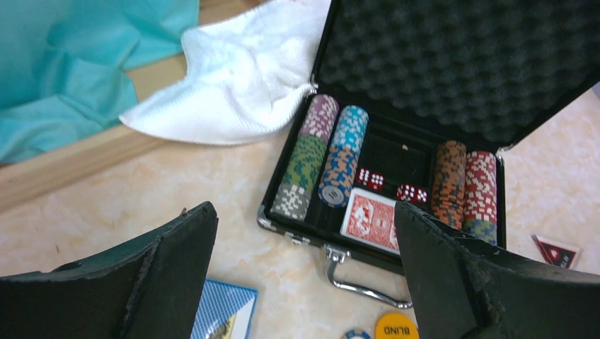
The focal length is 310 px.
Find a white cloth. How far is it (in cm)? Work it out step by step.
Pixel: (232, 102)
Edge pixels: (121, 120), (315, 52)
Span in the image = √((315 - 121)² + (120 - 52)²) = 206 px
Physical span ≈ 24.7 cm
Depth = focal length × physical span / span in the image = 310 × 24.7 / 206 = 37.2 cm
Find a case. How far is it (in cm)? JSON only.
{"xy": [461, 70], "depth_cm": 35.7}
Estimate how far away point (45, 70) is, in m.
0.35
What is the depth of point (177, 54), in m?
0.46
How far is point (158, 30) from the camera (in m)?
0.43
